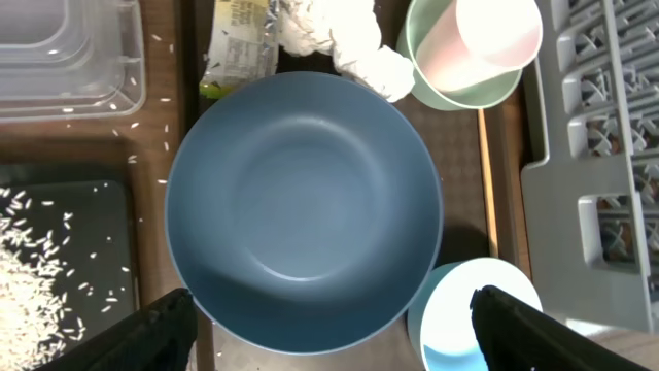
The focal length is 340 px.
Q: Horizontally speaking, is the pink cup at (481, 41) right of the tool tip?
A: Yes
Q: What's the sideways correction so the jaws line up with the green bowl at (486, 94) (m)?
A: right: 0.139
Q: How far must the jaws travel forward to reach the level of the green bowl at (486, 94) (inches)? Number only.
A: 9.2
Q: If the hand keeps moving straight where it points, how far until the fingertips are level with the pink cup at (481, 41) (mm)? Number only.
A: 198
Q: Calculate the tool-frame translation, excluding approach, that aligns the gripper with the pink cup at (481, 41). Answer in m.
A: right: 0.111 and up: 0.060
